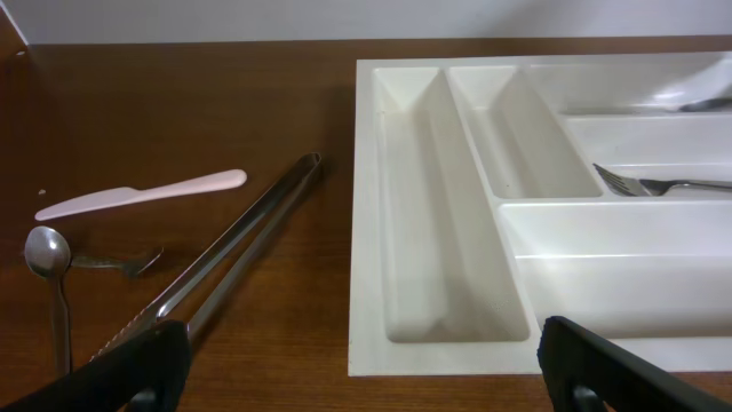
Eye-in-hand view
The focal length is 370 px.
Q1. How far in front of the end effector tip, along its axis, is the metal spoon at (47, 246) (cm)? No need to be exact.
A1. 16 cm

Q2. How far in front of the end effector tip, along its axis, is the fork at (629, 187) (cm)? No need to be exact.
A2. 23 cm

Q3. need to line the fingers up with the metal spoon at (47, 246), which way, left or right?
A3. left

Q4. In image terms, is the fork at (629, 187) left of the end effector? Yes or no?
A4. no

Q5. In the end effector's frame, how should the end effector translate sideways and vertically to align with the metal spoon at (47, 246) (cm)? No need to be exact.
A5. 23 cm left, 7 cm down

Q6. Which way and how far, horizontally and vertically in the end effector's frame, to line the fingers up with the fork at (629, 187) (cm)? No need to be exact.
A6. 23 cm right, 5 cm down

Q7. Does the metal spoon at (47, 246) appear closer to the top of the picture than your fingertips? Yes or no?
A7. yes

